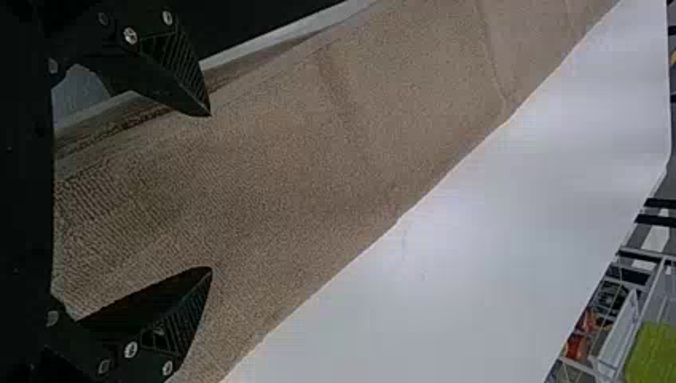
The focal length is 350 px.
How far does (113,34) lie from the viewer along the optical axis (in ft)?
0.387

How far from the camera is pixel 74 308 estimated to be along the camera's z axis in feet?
0.626

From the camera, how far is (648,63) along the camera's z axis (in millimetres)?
687

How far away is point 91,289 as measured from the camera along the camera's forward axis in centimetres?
19.5

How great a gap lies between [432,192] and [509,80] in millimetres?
162

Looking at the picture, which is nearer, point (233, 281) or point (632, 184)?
point (233, 281)

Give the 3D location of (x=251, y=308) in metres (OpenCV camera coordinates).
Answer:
(-0.061, 0.078, 0.227)

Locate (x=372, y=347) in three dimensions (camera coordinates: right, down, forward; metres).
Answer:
(0.026, 0.140, 0.307)

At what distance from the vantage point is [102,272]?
0.197 m

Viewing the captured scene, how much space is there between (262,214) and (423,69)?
190 millimetres

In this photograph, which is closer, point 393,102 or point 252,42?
point 252,42

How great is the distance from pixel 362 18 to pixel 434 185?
160 millimetres

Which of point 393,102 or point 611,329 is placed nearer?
point 393,102

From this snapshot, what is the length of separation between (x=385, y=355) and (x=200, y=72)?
0.279 metres

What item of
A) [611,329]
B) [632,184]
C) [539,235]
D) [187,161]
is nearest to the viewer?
[187,161]

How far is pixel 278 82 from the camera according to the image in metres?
0.229

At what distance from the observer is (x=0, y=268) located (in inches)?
3.17

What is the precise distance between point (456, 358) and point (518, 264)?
153mm

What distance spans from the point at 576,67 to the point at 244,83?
1.677 ft

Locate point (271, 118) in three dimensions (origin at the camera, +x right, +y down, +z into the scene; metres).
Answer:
(-0.047, -0.047, 0.228)

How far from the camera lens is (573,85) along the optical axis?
504mm

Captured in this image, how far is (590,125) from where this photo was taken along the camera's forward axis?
0.553 metres

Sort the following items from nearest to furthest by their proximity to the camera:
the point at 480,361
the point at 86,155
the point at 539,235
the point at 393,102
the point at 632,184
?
the point at 86,155 < the point at 393,102 < the point at 480,361 < the point at 539,235 < the point at 632,184
